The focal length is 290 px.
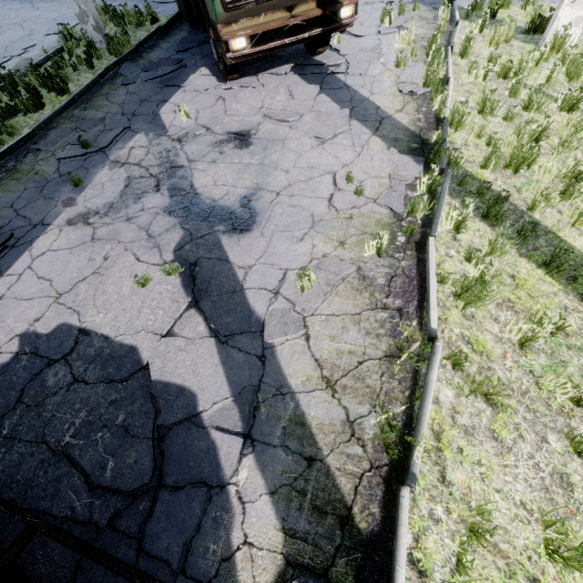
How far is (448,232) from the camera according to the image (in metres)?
4.19

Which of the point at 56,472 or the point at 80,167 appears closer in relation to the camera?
the point at 56,472

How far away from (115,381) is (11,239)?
148 inches

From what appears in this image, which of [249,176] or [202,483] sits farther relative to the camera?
[249,176]

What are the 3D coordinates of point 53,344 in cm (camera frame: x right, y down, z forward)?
(-319, 71, 391)

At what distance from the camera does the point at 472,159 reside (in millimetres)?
4938

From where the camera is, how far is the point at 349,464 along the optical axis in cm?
286

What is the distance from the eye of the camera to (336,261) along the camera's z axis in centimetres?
404

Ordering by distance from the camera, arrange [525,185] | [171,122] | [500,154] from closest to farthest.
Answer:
1. [525,185]
2. [500,154]
3. [171,122]

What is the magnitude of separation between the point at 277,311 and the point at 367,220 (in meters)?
2.02

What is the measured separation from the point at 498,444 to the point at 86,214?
6.82 metres

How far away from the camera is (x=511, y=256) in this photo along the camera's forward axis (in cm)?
388

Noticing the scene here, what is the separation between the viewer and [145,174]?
5691 millimetres

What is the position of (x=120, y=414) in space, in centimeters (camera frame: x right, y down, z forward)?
(-194, 140, 330)

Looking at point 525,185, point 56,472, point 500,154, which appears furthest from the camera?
point 500,154

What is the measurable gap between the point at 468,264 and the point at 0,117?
10.4 metres

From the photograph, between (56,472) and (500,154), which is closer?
(56,472)

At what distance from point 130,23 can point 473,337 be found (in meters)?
14.6

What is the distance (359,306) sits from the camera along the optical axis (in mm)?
3730

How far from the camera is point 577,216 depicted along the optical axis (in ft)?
13.0

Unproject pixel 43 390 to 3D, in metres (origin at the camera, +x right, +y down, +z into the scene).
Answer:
(-3.05, 1.22, 3.59)

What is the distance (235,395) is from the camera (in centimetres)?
331

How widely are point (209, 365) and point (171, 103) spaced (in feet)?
22.4
